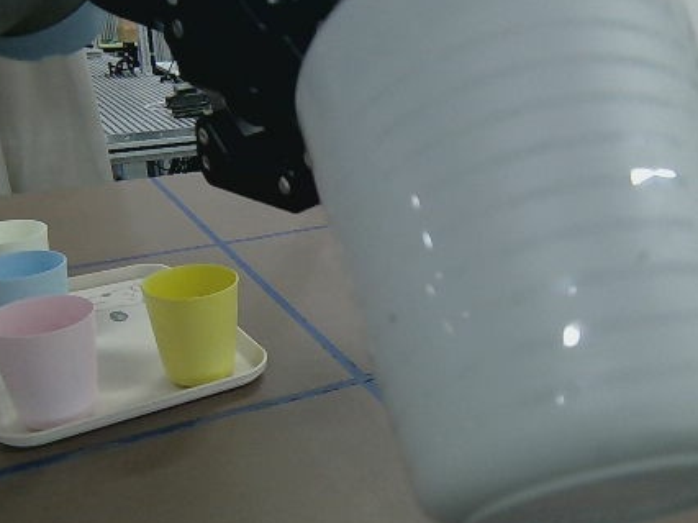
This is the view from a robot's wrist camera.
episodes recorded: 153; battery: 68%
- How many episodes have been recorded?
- 153 episodes have been recorded.
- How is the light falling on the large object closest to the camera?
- It catches small bright reflections on its glossy surface.
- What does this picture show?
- A robot's gripper holds a large, glossy, pale grey-white ribbed object close to the camera, with pink, yellow, blue and pale cups on and around a white tray behind it.
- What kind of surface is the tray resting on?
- A brown tabletop marked with blue lines
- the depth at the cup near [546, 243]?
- 0.103 m.
